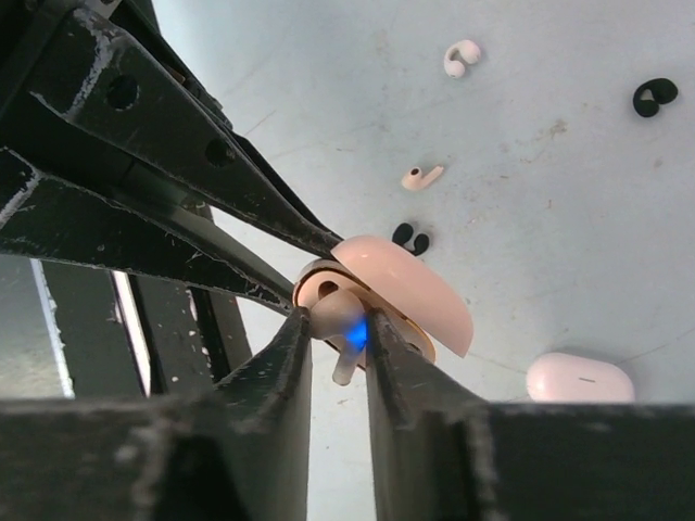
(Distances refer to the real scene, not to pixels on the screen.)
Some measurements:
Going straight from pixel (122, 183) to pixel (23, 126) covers 0.035 metres.
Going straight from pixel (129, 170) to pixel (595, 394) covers 0.300 metres.
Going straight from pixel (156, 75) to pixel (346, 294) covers 0.077 metres.
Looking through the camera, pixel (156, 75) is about 0.101 metres away.
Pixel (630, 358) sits 0.321 metres from the camera.
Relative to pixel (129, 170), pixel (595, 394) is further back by 0.172 metres.
